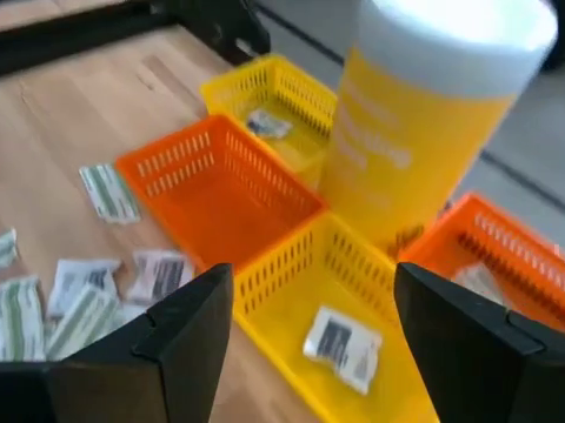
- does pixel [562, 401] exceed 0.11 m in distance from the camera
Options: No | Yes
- No
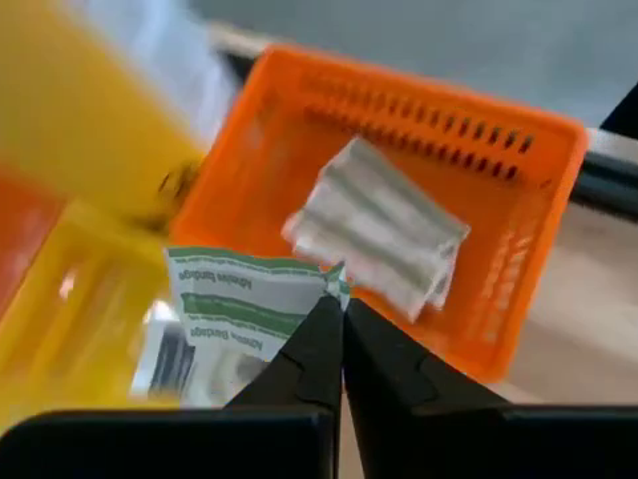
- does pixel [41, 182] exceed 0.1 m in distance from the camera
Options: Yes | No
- Yes
